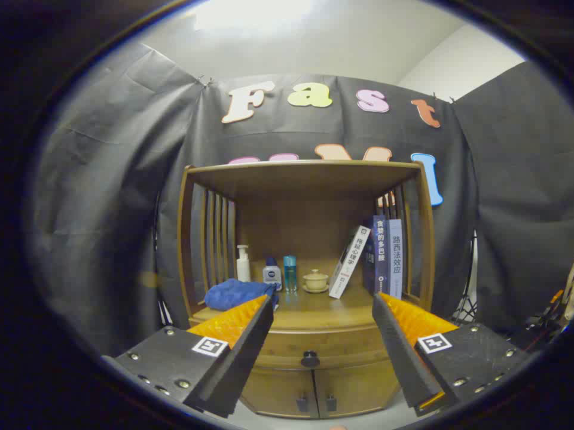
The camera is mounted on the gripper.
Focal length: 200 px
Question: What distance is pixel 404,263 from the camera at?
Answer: 42.5cm

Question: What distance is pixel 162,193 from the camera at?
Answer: 75.9cm

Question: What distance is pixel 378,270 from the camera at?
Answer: 45.8cm

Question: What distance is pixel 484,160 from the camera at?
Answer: 59.5cm

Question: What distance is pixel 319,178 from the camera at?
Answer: 47.6cm

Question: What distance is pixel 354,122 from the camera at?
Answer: 79.6cm

